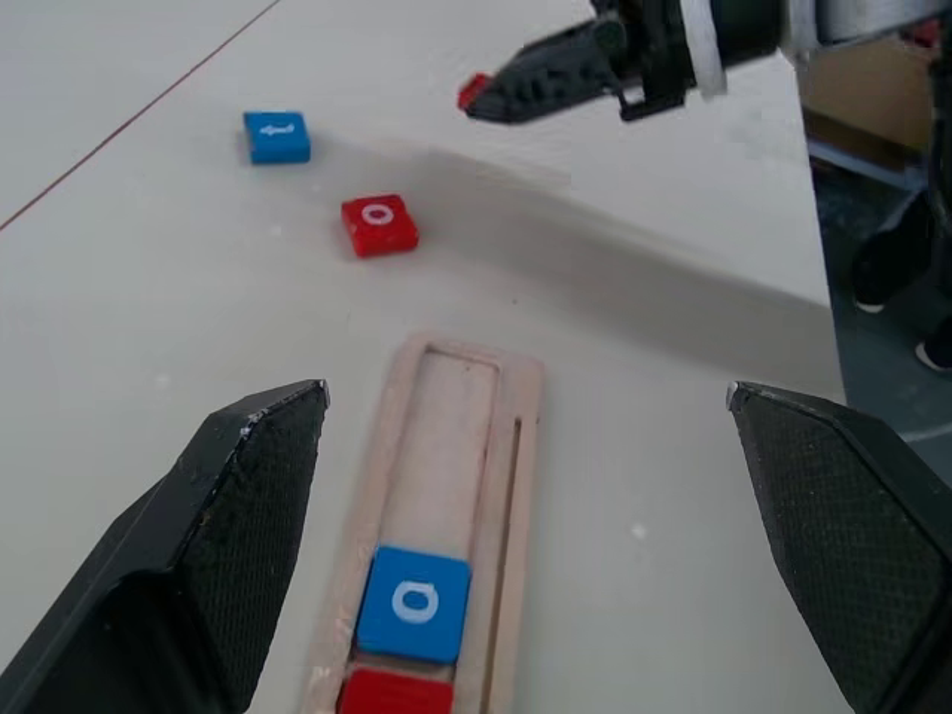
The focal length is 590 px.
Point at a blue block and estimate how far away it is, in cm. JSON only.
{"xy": [418, 591], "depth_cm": 18.0}
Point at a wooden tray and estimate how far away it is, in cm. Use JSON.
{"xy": [451, 464], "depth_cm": 20.9}
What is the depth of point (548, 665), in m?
0.180
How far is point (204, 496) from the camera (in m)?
0.063
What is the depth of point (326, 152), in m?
0.296
